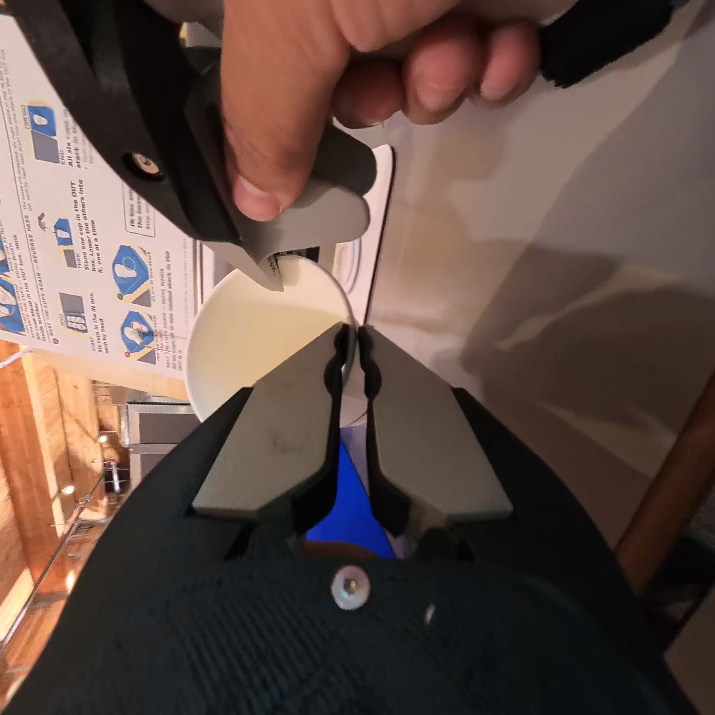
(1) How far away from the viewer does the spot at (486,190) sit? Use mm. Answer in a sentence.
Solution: From the viewpoint of this photo, the spot at (486,190) is 175 millimetres away.
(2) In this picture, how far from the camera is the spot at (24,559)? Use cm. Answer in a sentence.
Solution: The z-distance from the camera to the spot at (24,559) is 416.4 centimetres.
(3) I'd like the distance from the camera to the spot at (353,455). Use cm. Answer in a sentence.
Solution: In this image, the depth of the spot at (353,455) is roughly 36.6 centimetres.
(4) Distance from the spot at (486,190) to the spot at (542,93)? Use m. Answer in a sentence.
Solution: Taking depth into account, the spot at (542,93) and the spot at (486,190) are 0.043 metres apart.
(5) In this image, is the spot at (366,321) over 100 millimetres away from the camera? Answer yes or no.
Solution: yes
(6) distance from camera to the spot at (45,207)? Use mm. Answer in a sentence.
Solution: The camera sees the spot at (45,207) at a depth of 296 millimetres.
